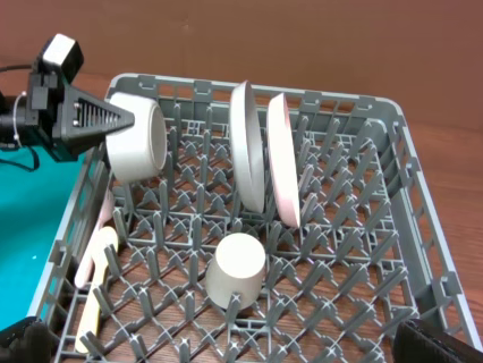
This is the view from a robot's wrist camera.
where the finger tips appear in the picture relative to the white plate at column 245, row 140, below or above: Below.
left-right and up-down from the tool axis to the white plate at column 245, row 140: Right 0.026 m; down 0.040 m.
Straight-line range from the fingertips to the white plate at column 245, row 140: 0.351 m.
